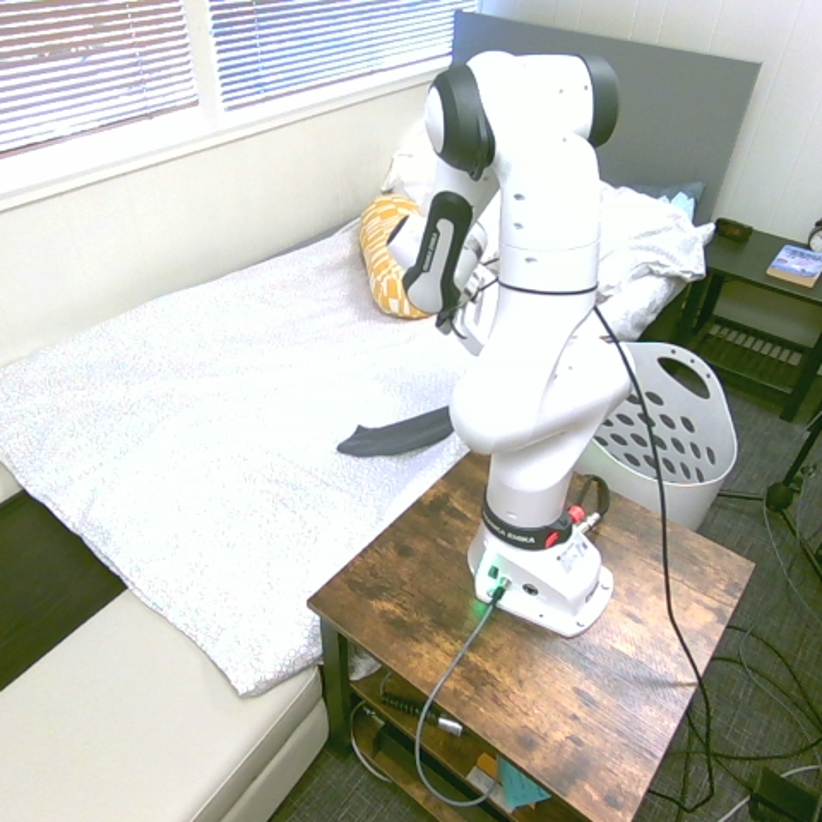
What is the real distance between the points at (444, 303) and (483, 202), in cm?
19.3
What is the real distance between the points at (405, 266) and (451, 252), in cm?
21.4
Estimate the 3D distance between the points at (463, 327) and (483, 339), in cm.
4.7
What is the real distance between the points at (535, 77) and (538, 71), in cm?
1.0
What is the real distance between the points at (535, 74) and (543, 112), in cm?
3.9
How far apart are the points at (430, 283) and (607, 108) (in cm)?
39.3
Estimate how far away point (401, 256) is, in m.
1.169
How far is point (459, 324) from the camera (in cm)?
119.5
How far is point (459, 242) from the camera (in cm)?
96.6
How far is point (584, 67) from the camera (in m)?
0.716
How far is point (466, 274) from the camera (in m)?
1.095
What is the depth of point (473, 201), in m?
0.920
